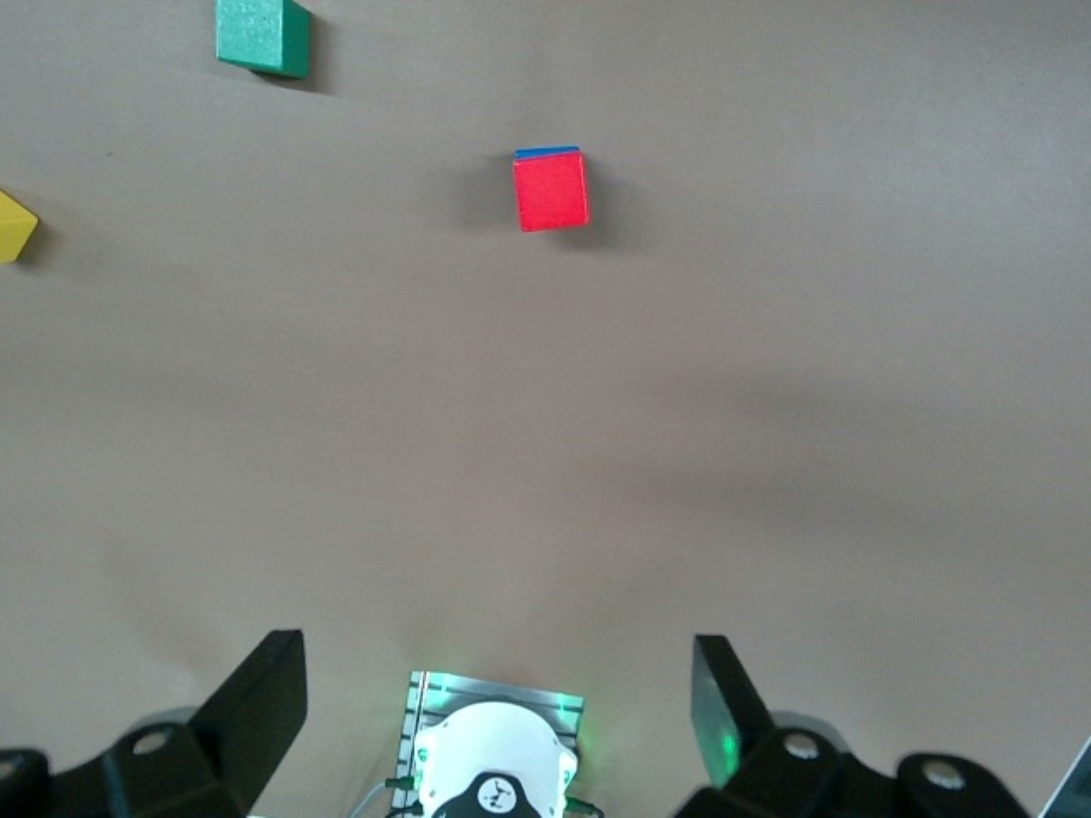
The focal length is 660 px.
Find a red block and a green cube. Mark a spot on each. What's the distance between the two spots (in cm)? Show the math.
Red block: pixel (551, 183), depth ≈ 47.1 cm
Green cube: pixel (263, 34), depth ≈ 47.0 cm
Difference across the image ≈ 23.4 cm
Depth difference = 47.1 − 47.0 = 0.1 cm
Distance = √(difference across the image² + depth difference²) = √(23.4² + 0.1²) = 23.4 cm
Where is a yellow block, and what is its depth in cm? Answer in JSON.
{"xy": [17, 220], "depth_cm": 54.8}
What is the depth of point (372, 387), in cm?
61.5
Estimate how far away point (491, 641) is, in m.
0.711
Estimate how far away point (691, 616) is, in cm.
69.7
